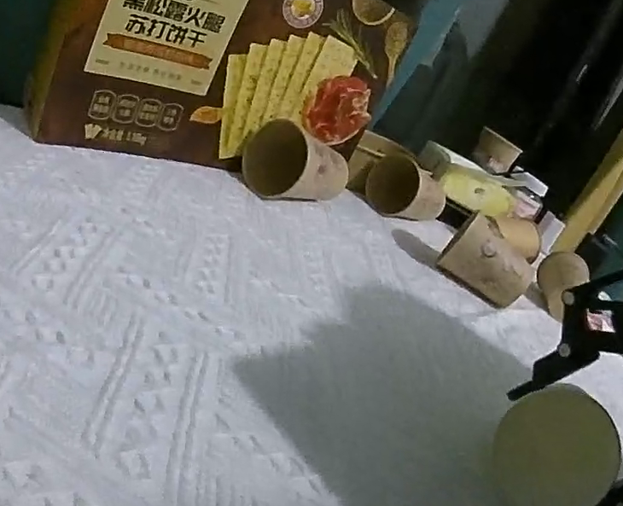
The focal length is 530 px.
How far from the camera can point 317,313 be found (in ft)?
1.093

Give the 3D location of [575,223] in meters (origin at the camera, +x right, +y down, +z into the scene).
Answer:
(0.645, -0.101, 1.180)

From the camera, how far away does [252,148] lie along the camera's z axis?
49.2cm

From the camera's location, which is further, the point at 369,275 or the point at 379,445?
the point at 369,275

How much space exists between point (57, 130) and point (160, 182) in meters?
0.097

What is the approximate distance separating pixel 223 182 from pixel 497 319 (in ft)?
0.955

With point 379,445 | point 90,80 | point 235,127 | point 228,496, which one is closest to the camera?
point 228,496

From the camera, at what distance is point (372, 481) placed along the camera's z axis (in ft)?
0.718

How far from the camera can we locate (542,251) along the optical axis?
0.790m

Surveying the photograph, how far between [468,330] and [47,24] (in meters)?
0.470

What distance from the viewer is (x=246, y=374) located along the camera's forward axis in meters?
0.246

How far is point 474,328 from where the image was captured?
0.447 m

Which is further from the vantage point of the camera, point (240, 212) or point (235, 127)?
point (235, 127)

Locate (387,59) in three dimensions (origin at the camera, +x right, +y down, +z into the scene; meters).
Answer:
(0.082, -0.211, 0.534)

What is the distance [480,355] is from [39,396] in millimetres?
333

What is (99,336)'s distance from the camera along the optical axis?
218 mm

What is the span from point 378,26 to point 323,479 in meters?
0.446

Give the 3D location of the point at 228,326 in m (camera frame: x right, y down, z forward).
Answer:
(-0.044, 0.038, 0.273)

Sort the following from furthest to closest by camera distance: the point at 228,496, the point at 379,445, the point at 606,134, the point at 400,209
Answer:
the point at 606,134
the point at 400,209
the point at 379,445
the point at 228,496

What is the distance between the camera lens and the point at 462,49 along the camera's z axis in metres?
1.433

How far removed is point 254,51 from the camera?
444 mm

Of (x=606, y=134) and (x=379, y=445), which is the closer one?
(x=379, y=445)

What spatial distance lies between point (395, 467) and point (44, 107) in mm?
360
